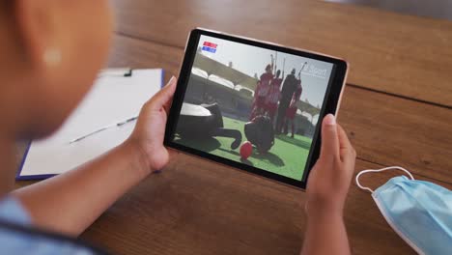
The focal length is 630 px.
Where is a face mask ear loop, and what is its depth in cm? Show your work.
Location: (377, 171)
Endpoints: (354, 181), (408, 170)
Size in the image = sqrt((408 - 354)**2 + (181 - 170)**2) = 55 px
Actual size ~ 8.3 cm
Depth = focal length * actual size / size in the image = 630 * 8.3 / 55 = 95.1 cm
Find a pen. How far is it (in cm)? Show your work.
Location: (102, 129)
Endpoints: (69, 142), (137, 117)
Size in the image = sqrt((137 - 69)**2 + (142 - 117)**2) = 72 px
Actual size ~ 12.5 cm
Depth = focal length * actual size / size in the image = 630 * 12.5 / 72 = 109.4 cm
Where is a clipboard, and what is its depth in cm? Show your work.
Location: (91, 119)
Endpoints: (15, 179), (160, 69)
Size in the image = sqrt((160 - 15)**2 + (179 - 69)**2) = 182 px
Actual size ~ 31.1 cm
Depth = focal length * actual size / size in the image = 630 * 31.1 / 182 = 107.7 cm
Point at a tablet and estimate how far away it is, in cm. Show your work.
Location: (253, 104)
Endpoints: (176, 93), (334, 112)
Size in the image = sqrt((334 - 176)**2 + (112 - 93)**2) = 159 px
Actual size ~ 24.4 cm
Depth = focal length * actual size / size in the image = 630 * 24.4 / 159 = 96.7 cm
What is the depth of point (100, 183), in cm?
93.7
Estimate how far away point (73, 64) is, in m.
0.659
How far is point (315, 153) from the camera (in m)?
0.918
